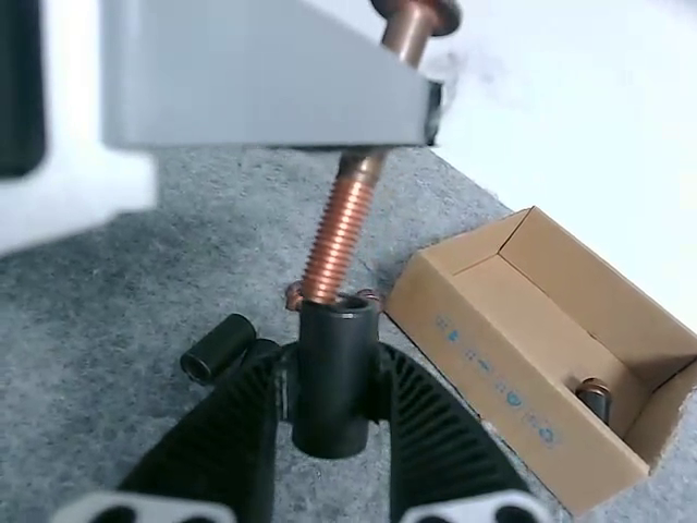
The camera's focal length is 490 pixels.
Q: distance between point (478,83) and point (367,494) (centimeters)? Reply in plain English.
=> Measured point to point, point (478,83) and point (367,494) are 38 centimeters apart.
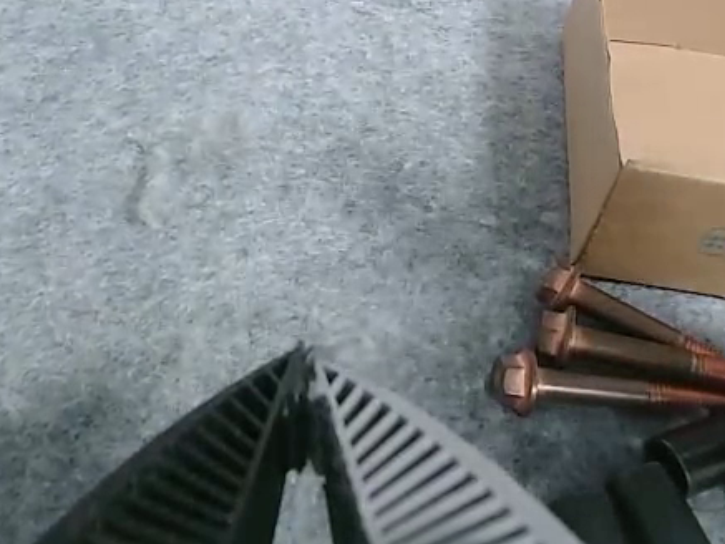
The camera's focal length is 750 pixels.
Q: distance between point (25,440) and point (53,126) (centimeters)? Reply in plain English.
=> Measured point to point, point (25,440) and point (53,126) are 14 centimeters apart.
